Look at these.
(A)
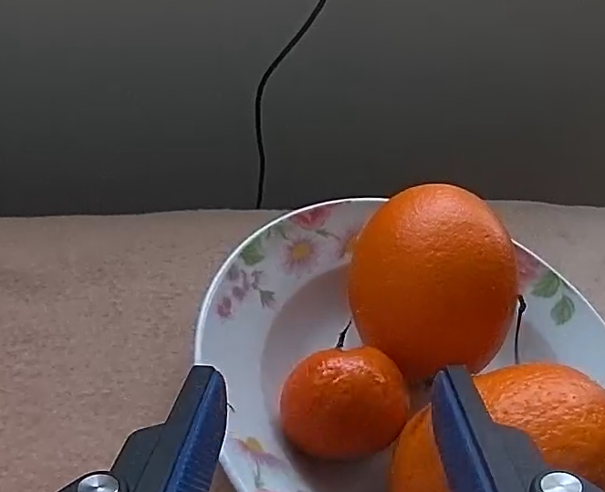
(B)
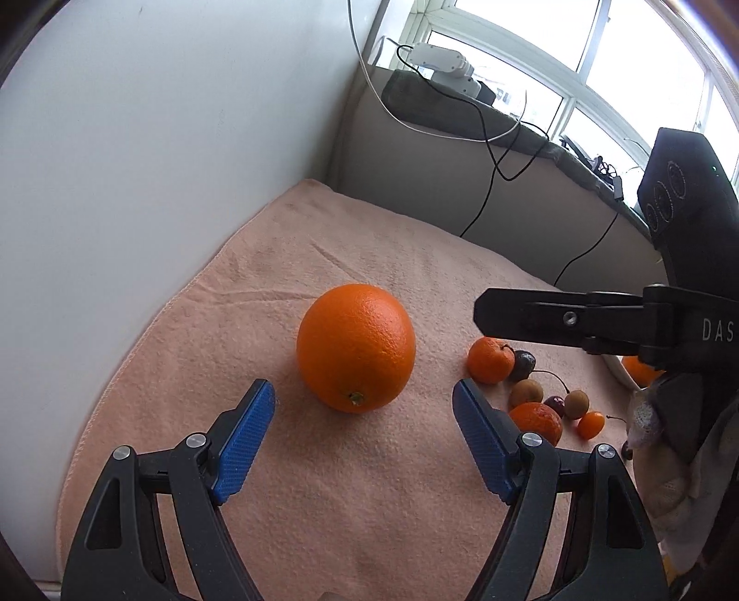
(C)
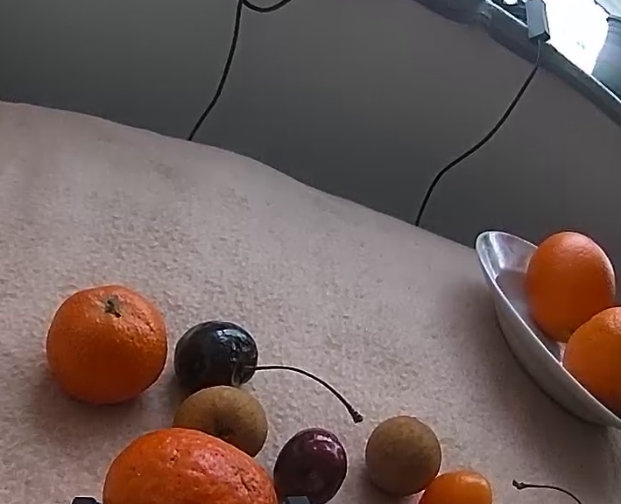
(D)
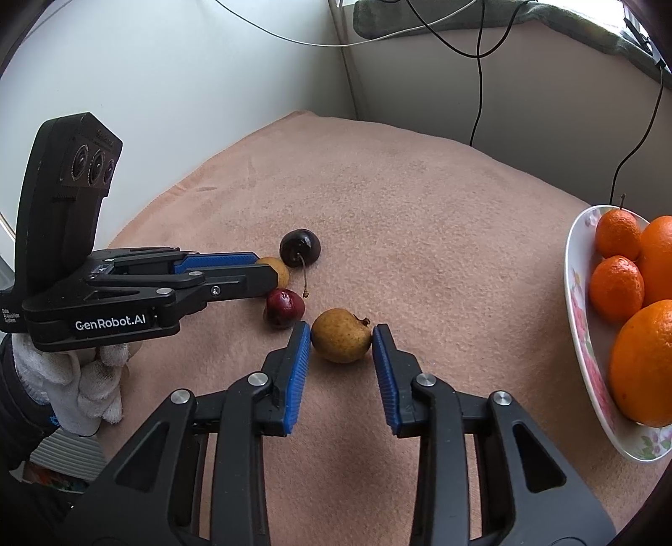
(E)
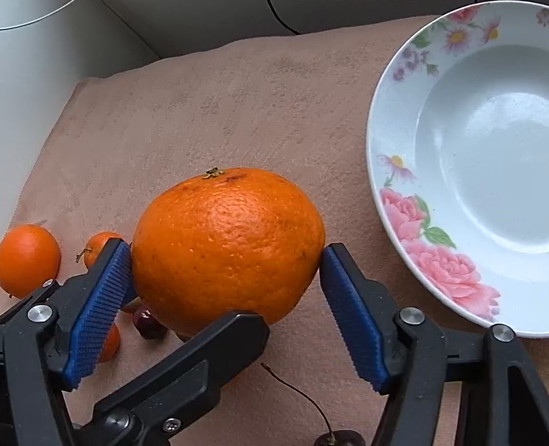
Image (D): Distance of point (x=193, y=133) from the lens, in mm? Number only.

293

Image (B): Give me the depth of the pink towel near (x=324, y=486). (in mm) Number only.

118

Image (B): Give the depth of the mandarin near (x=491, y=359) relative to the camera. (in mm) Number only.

187

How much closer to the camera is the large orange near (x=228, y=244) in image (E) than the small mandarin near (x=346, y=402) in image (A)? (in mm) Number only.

62

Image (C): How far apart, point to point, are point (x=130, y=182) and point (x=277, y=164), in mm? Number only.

250

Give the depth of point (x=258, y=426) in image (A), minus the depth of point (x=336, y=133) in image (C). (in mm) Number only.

-330

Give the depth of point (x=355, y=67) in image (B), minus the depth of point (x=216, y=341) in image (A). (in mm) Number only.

154

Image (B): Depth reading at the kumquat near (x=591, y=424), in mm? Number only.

170

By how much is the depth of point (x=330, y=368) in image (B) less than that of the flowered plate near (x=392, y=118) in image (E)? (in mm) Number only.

37

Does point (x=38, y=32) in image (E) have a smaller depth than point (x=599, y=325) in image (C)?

no

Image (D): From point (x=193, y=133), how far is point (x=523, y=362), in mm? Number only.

434

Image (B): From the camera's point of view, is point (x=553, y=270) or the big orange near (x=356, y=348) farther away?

point (x=553, y=270)

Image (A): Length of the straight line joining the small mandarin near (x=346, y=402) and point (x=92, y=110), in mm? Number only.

280

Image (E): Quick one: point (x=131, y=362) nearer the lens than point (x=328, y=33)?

yes

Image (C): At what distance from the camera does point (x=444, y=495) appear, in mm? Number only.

158

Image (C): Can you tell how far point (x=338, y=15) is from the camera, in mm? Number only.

444

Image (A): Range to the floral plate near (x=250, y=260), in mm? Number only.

210

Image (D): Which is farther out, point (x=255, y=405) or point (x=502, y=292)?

point (x=502, y=292)

